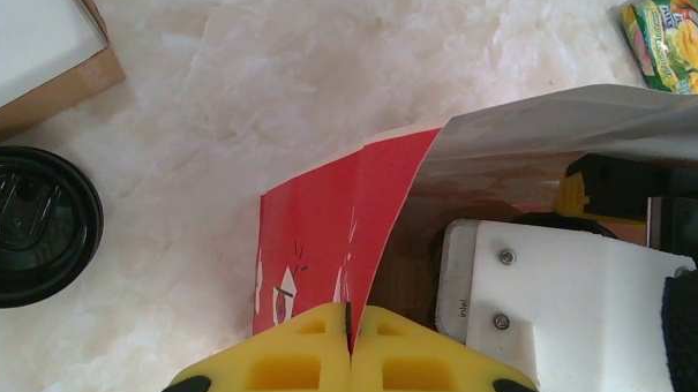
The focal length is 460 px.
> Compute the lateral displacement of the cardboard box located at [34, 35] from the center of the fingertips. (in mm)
left 182
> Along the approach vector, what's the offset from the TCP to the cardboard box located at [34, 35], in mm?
191
